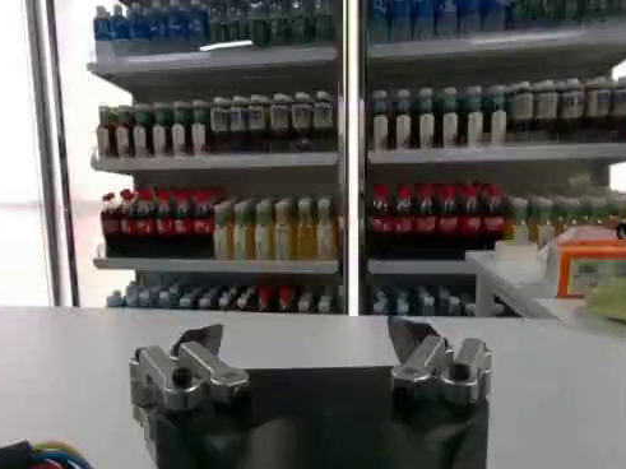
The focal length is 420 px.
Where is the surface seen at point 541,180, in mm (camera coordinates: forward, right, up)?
(1632, 864, 205)

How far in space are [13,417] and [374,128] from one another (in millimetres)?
1216

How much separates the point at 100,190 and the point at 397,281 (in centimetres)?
158.5

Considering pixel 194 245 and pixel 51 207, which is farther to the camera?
pixel 51 207

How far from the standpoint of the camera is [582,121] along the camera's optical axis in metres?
1.339

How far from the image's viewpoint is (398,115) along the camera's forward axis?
54.69 inches

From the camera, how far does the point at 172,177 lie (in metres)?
1.766

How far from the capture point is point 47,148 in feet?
7.089

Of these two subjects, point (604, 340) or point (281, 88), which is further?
point (281, 88)

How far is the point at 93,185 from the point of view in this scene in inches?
85.05

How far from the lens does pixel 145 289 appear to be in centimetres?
156.9

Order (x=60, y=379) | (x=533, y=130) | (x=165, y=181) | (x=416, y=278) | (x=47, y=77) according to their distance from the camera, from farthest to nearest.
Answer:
(x=47, y=77), (x=165, y=181), (x=416, y=278), (x=533, y=130), (x=60, y=379)

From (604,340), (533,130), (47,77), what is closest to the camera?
(604,340)

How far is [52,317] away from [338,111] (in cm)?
94.4

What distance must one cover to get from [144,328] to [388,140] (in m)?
1.045

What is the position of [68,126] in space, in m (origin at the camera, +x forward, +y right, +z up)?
(2.143, -1.273, 0.559)

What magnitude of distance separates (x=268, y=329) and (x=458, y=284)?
1.105 metres

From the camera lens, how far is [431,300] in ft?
4.615

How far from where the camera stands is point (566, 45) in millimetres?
1311

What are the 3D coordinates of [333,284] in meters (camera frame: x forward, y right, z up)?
(1.601, 0.075, -0.190)

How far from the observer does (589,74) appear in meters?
1.588

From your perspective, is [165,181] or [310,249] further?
[165,181]

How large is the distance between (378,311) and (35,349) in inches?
41.69
